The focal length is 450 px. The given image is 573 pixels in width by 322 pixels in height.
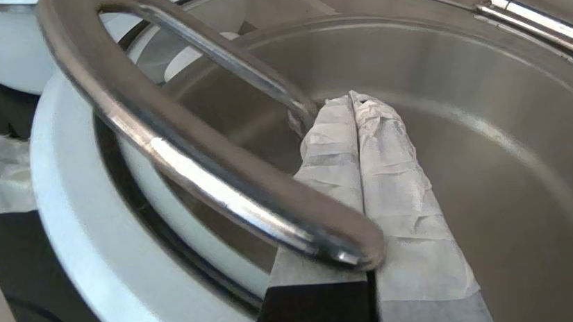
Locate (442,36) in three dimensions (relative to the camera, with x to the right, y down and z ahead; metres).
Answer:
(0.117, -0.093, 0.317)

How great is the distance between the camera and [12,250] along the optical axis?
0.348 metres

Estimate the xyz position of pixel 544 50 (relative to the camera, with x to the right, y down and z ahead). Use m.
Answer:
(0.193, -0.083, 0.311)

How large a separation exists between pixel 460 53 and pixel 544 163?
9.8 cm

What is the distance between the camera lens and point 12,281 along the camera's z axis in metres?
0.330

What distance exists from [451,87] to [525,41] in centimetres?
6.6

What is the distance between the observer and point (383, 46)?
0.327 m

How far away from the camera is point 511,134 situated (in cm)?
31.0

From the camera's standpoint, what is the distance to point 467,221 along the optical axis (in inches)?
11.24

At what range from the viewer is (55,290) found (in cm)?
32.2

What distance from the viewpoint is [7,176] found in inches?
7.25

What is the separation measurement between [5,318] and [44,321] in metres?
0.030

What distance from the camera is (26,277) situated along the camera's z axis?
0.332 metres

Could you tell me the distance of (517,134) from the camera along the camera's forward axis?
30.7 centimetres

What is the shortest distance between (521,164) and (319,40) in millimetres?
169

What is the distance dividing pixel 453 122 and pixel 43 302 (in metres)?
0.319

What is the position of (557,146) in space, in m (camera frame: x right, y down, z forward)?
(0.183, -0.010, 0.284)
